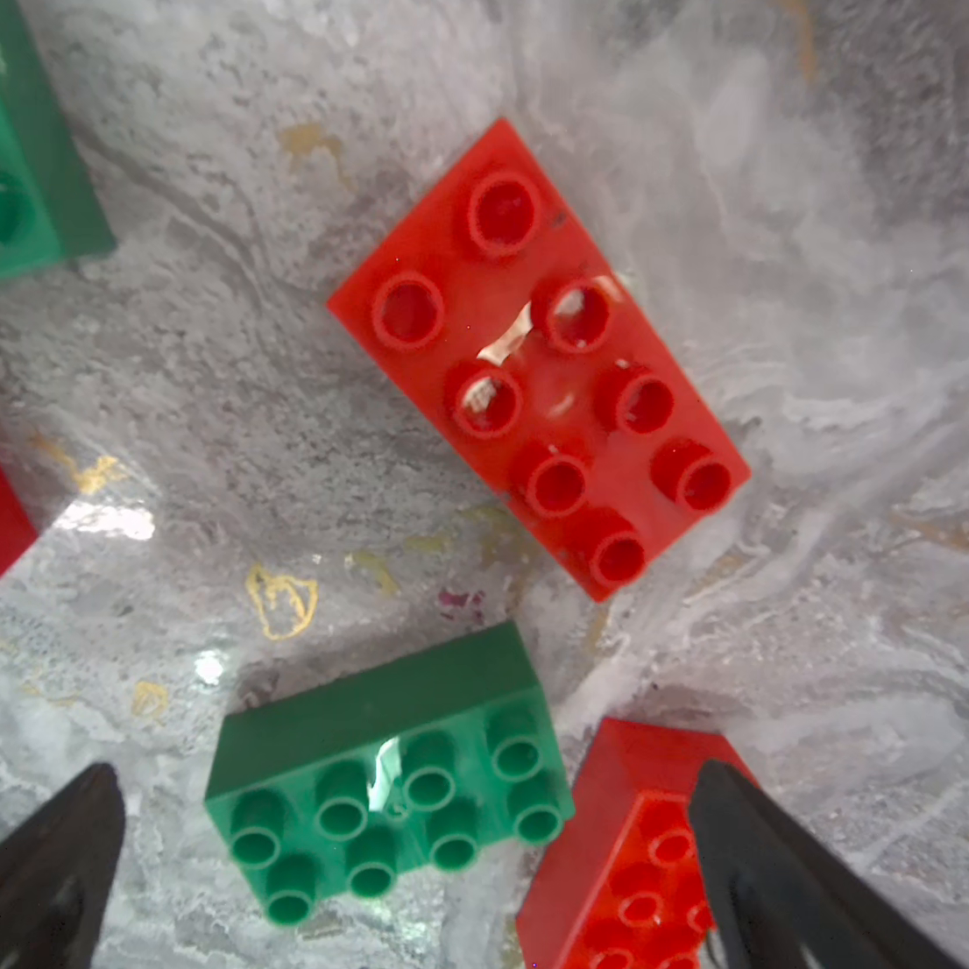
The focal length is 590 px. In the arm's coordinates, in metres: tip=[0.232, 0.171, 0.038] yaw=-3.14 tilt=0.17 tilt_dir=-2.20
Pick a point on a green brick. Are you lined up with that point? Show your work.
Green brick: at (380, 802)
Spot straight below the gripper: (399, 743)
Error right in the picture ≈ -0.003 m
Error up in the picture ≈ -0.013 m
Picture right, in the arm's axes = (cos(yaw), sin(yaw)) = (cos(-3.14), sin(-3.14)) = (-1.000, -0.002)
Picture up, in the arm's axes = (-sin(yaw), cos(yaw)) = (0.002, -1.000)
Move = error right * picture right + error up * picture up = -0.003 * (-1.000, -0.002) + (-0.013) * (0.002, -1.000) = (0.003, 0.013) m
Goal = tip + move = (0.232, 0.171) + (0.003, 0.013) = (0.235, 0.184) m
Length of the move = sqrt(0.003^2 + 0.013^2) = 0.013 m
Lined up (within 0.02 m)? 0.013 < 0.02, so yes
